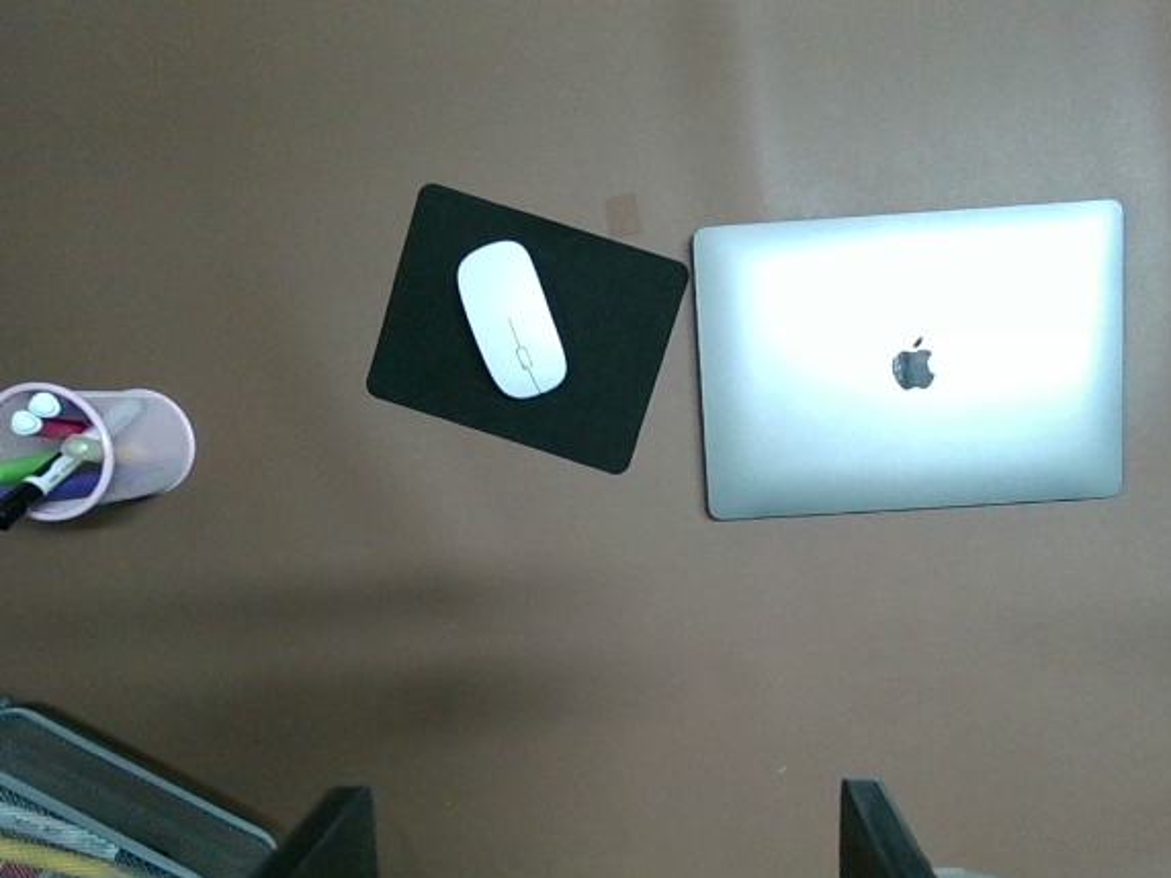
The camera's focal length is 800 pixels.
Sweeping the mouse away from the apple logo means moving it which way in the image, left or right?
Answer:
left
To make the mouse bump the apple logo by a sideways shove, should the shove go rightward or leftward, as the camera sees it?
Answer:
rightward
